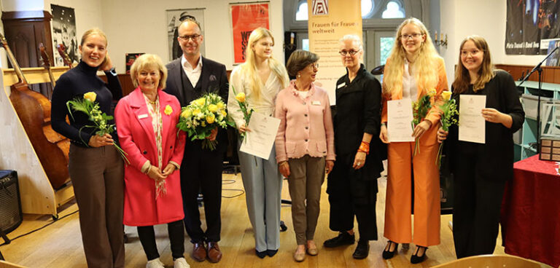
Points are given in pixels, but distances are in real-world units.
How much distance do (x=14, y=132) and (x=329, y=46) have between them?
3.48 metres

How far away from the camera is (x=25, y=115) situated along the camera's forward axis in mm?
4320

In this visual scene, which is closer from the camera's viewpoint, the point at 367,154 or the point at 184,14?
the point at 367,154

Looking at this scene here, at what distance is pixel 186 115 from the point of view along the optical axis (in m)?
2.88

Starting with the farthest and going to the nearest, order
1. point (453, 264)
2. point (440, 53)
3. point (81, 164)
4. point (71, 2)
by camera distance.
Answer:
point (440, 53)
point (71, 2)
point (81, 164)
point (453, 264)

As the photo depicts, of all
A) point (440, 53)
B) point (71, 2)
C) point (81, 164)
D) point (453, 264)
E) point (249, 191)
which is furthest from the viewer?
point (440, 53)

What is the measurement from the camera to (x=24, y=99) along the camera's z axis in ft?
14.1

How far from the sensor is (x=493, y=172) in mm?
2693

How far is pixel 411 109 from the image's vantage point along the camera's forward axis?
2918 millimetres

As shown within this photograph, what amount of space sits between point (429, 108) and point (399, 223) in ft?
2.80

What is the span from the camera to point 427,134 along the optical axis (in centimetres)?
298

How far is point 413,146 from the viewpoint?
3.04m

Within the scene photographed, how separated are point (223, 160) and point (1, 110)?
2.27 m

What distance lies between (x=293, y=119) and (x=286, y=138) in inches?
5.6

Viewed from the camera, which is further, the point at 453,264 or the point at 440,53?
the point at 440,53

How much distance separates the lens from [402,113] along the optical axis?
2949mm

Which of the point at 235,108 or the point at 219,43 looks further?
the point at 219,43

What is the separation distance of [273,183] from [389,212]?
84cm

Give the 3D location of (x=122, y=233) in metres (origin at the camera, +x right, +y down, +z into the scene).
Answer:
(-1.03, 0.65, 3.01)

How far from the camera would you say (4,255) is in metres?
3.59

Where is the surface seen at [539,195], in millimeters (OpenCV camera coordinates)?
(1554, 368, 2742)

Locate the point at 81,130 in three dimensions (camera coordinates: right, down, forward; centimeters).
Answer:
(-116, -2, 269)

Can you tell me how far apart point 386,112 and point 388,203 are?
0.65 meters
